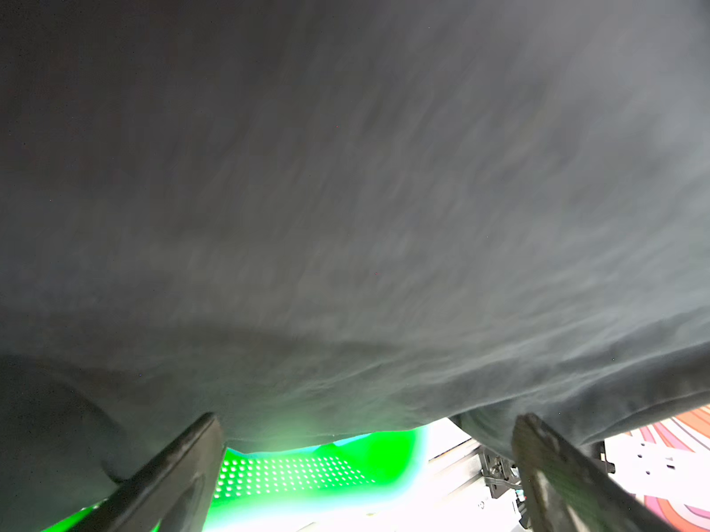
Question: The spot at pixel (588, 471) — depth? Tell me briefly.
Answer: The distance from the camera to the spot at pixel (588, 471) is 0.066 metres.

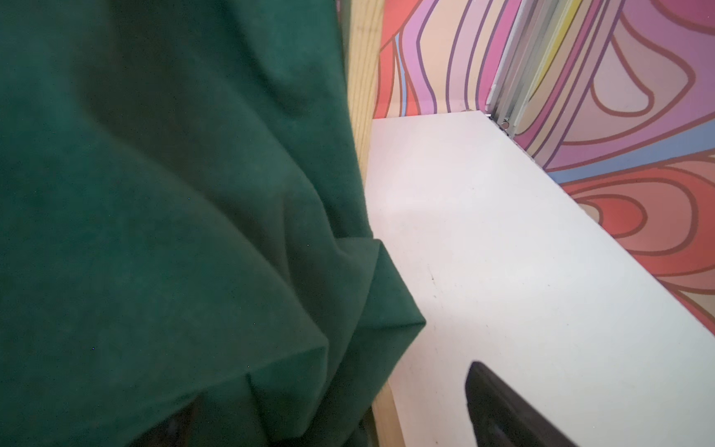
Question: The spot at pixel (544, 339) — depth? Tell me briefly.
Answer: The distance from the camera to the spot at pixel (544, 339) is 0.191 metres.

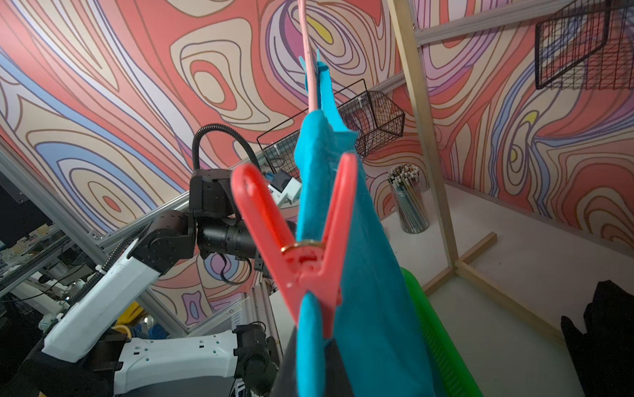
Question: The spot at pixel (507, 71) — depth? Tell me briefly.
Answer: The distance from the camera to the spot at pixel (507, 71) is 0.563 metres.

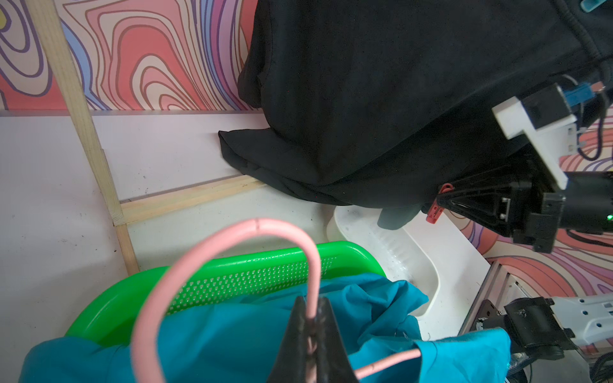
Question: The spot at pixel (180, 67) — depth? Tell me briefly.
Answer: The distance from the camera to the spot at pixel (180, 67) is 0.480 metres.

